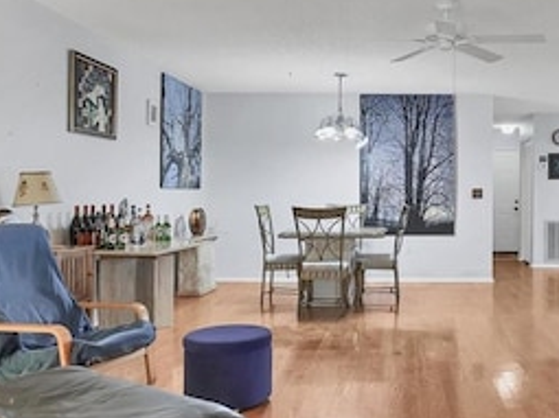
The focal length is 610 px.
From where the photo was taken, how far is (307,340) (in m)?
5.14

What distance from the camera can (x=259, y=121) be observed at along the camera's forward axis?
27.7 feet

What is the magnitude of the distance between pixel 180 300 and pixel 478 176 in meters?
4.03

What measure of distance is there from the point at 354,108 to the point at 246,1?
13.0 ft

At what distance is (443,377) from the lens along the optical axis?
156 inches

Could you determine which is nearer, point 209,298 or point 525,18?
point 525,18

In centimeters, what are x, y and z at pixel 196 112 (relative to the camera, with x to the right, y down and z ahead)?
(-99, -125, 820)

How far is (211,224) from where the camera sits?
8642 mm

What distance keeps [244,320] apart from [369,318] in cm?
118

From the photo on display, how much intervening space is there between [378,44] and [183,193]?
344 cm

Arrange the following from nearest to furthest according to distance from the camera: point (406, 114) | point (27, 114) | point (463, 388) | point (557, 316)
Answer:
point (463, 388), point (27, 114), point (557, 316), point (406, 114)

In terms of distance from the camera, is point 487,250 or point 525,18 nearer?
point 525,18

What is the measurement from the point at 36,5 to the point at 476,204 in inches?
219

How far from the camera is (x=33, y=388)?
249 centimetres

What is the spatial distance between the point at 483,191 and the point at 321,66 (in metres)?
2.99

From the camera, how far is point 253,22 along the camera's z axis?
4866 mm

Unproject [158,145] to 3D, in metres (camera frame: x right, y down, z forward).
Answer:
(-1.23, -0.71, 7.07)

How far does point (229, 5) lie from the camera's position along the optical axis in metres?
4.46

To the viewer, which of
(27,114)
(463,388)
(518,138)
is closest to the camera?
(463,388)

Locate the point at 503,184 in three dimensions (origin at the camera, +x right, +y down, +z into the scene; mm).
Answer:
(4155, -440, 10781)

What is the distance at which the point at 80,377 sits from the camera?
2.59 m

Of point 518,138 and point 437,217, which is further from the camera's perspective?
point 518,138

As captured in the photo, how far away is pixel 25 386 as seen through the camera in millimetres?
2515
